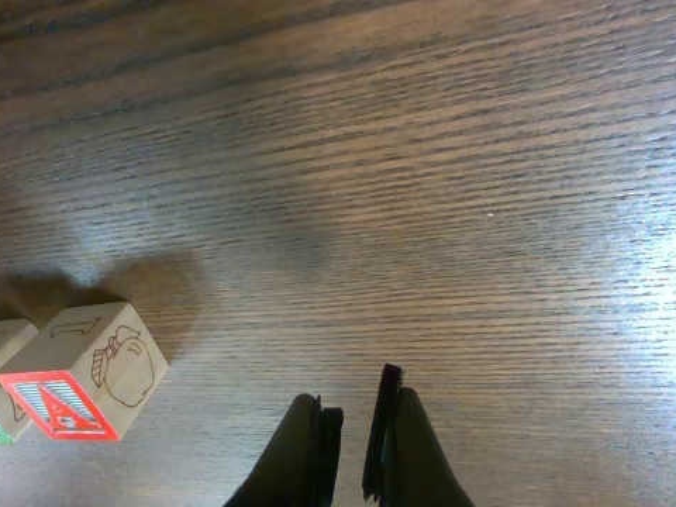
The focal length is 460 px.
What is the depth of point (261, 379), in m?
0.153
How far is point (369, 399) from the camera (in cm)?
14.6
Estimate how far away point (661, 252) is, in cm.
9.9
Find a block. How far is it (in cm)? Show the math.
Location: (80, 378)
Edges: (38, 425), (143, 325)
Size in the image = √((143 − 38)² + (425 − 325)²) = 145 px
True size ≈ 4.3 cm
Distance = focal length × true size / size in the image = 460 × 4.3 / 145 = 13.6 cm
